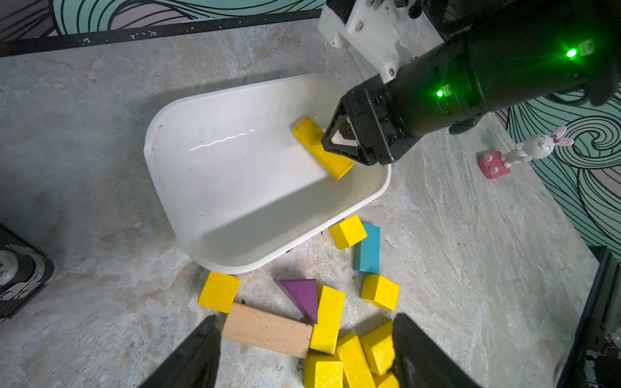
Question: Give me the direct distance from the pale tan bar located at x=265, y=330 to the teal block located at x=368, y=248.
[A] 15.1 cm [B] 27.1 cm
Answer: [A]

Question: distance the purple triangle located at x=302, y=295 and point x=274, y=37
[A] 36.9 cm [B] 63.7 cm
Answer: [A]

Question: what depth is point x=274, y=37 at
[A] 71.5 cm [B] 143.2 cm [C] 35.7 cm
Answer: [C]

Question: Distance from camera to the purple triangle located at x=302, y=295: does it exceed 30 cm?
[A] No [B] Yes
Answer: [A]

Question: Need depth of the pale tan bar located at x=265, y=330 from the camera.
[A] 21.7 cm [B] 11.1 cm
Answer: [A]

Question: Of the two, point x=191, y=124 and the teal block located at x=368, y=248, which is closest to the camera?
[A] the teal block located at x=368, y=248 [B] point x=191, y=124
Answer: [B]

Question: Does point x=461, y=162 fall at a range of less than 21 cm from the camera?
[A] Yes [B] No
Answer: [B]

